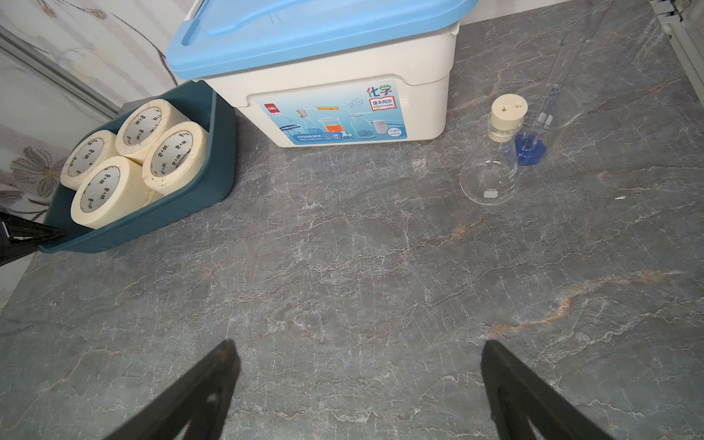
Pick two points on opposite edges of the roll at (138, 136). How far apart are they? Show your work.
Real size ≈ 11.7 cm
Endpoints: (120, 154), (172, 105)
Size in the image = √((172 − 120)² + (154 − 105)²) = 71 px
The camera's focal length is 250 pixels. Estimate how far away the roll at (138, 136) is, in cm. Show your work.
Depth = focal length × real size / size in the image = 250 × 11.7 / 71 = 41.2 cm
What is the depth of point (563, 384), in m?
0.212
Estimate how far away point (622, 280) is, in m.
0.226
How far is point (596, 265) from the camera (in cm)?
23.6
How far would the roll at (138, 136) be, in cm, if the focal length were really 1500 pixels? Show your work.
Depth = focal length × real size / size in the image = 1500 × 11.7 / 71 = 247.2 cm
